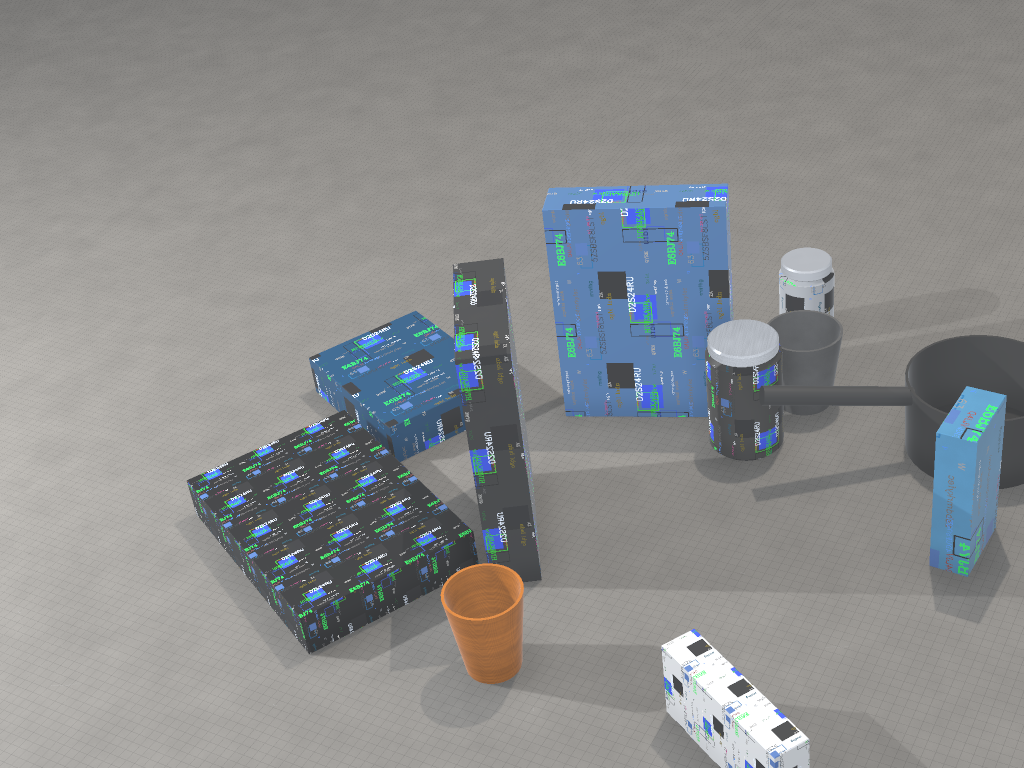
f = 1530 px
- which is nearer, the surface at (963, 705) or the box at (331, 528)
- the surface at (963, 705)
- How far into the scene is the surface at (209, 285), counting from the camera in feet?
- 7.4 feet
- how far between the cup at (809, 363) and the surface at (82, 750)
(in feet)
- 3.0 feet
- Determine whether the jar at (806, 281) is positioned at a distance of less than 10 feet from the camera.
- yes
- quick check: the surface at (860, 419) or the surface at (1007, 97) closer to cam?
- the surface at (860, 419)
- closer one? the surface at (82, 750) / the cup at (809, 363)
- the surface at (82, 750)
